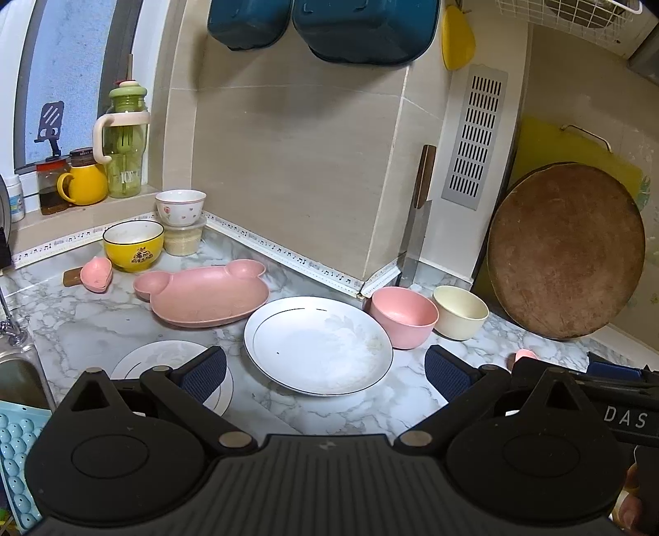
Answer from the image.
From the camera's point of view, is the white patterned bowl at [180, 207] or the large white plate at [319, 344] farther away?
the white patterned bowl
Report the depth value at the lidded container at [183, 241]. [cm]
60.4 centimeters
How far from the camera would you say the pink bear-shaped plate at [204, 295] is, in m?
0.497 meters
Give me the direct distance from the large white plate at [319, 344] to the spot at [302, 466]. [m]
0.398 meters
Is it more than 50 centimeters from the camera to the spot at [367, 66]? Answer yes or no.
no
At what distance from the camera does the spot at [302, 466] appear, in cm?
5.1 centimeters
